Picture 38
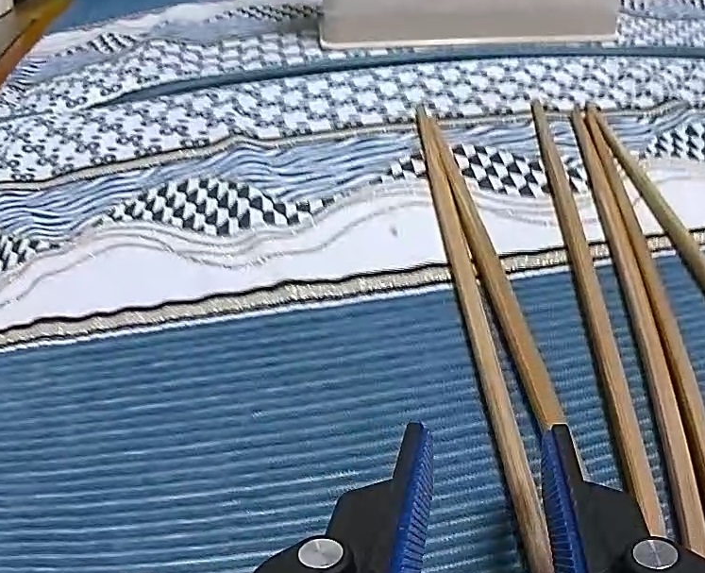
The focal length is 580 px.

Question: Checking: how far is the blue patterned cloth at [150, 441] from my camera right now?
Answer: 16.9 cm

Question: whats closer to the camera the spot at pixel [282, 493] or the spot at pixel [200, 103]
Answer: the spot at pixel [282, 493]

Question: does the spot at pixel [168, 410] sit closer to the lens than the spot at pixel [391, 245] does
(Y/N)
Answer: Y

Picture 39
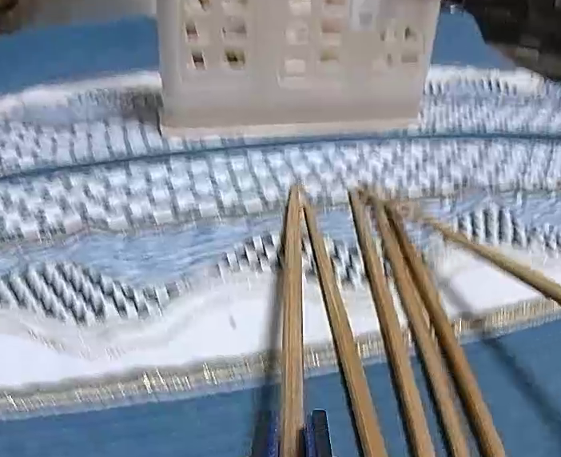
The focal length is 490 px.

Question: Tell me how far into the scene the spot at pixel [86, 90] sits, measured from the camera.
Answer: 39.6 cm

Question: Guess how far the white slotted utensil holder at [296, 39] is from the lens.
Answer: 30.0 cm

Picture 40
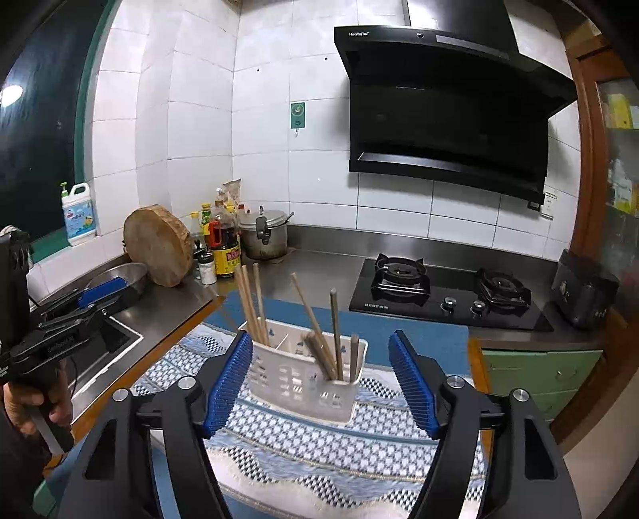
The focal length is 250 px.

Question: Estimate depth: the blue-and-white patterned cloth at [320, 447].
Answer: 31.4 cm

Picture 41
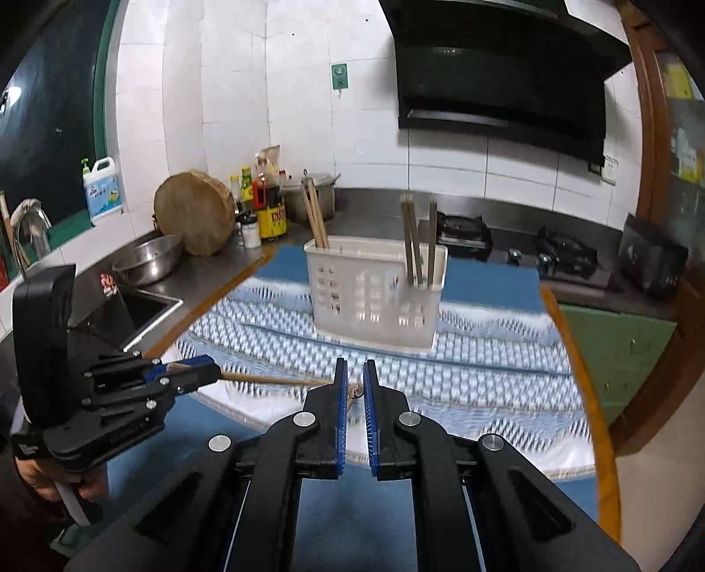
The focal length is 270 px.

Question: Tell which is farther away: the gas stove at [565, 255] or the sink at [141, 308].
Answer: the gas stove

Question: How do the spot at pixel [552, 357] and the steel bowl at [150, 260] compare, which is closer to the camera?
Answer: the spot at pixel [552, 357]

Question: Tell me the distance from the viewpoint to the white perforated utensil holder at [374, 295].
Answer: 36.2 cm

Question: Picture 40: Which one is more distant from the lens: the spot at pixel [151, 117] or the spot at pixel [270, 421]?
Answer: the spot at pixel [151, 117]

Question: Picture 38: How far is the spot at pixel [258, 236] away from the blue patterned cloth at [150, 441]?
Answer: 9.1 cm

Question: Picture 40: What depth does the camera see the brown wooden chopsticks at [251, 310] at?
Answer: 39.0 cm

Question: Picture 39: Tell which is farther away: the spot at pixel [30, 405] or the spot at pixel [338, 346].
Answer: the spot at pixel [338, 346]

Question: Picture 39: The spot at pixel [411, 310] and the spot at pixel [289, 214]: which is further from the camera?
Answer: the spot at pixel [289, 214]

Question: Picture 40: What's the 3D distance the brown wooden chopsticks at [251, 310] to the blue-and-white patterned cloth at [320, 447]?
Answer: 25.2 cm

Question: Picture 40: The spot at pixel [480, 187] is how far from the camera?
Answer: 80.5 cm

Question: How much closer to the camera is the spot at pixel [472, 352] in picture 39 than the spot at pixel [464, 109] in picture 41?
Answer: 56.9 cm

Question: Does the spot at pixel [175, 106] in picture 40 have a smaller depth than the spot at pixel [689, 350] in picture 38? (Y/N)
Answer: N

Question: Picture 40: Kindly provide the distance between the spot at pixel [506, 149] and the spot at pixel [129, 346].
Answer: 145.5 cm

